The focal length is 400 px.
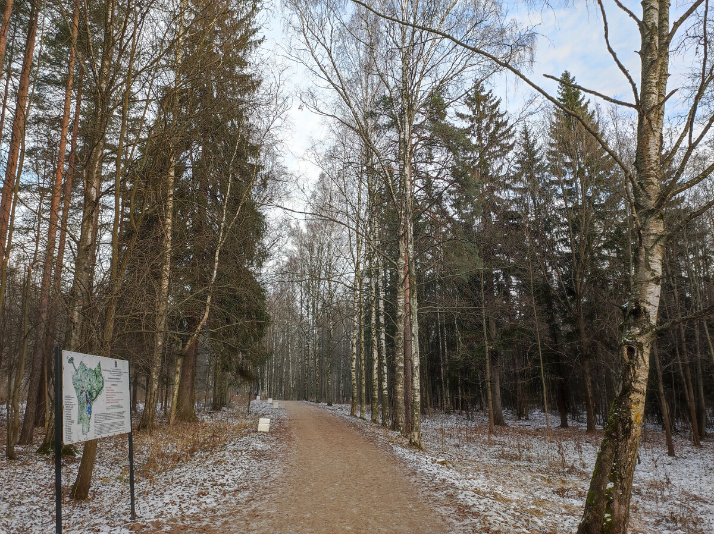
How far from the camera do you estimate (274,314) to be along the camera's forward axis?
24297 mm

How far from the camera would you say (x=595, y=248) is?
1762 cm

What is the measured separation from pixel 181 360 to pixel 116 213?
8.36 meters

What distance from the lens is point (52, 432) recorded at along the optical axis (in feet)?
27.9

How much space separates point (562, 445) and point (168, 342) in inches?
546

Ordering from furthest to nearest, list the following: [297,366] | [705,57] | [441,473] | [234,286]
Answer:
[297,366] > [234,286] > [441,473] > [705,57]

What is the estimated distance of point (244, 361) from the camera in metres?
16.7

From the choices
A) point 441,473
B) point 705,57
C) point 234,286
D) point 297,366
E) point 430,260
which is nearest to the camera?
point 705,57

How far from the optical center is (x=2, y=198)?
7766 millimetres

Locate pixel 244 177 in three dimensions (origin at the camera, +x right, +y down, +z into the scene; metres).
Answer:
(-3.89, -3.09, 13.91)

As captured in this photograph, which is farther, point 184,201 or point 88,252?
point 184,201

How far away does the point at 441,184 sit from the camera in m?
11.3

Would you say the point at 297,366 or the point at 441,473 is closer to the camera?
the point at 441,473

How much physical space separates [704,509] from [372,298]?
12.6 meters

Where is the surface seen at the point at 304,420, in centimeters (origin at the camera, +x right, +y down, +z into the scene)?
(-207, 610, 1598)

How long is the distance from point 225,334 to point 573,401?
23746mm

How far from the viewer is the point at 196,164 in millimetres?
11883

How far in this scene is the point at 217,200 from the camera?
1372 cm

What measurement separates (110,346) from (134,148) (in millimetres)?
2960

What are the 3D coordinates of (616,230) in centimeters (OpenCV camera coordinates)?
(1077, -152, 1670)

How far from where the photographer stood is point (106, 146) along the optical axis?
692 cm

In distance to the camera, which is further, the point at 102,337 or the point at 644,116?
the point at 102,337

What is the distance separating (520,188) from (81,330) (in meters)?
17.0
